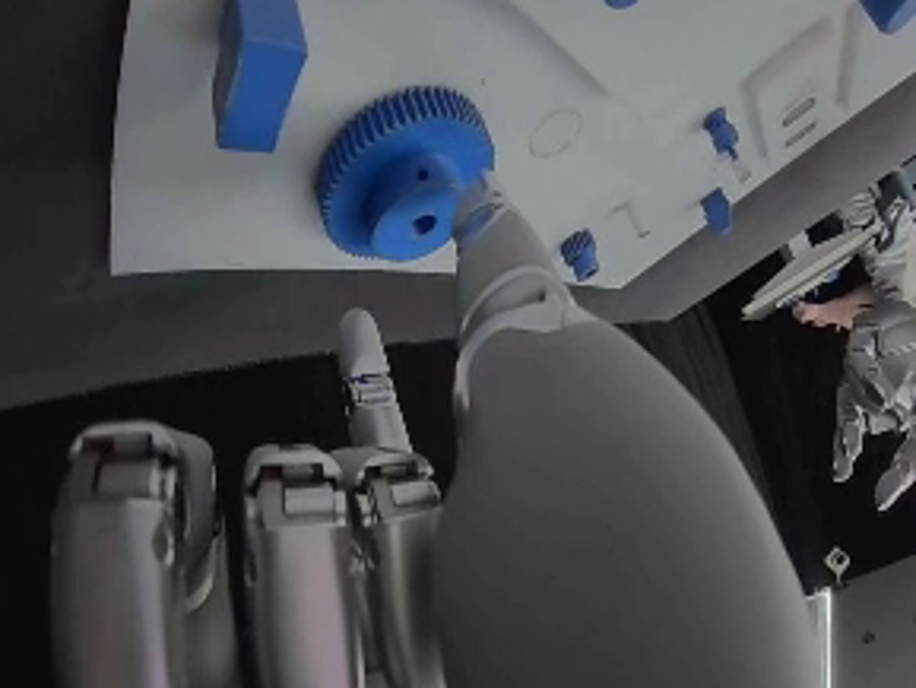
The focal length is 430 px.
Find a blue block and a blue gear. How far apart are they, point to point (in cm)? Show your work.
Blue block: pixel (261, 58), depth ~ 5.8 cm
Blue gear: pixel (391, 182), depth ~ 11.4 cm
Offset across the image ~ 1.3 cm
Depth offset = 11.4 - 5.8 = 5.6 cm
Distance = sqrt(offset across the image**2 + depth offset**2) = sqrt(1.3**2 + 5.6**2) = 5.7 cm
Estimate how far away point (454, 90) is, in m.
0.115
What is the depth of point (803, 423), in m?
2.295
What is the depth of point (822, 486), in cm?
220.8
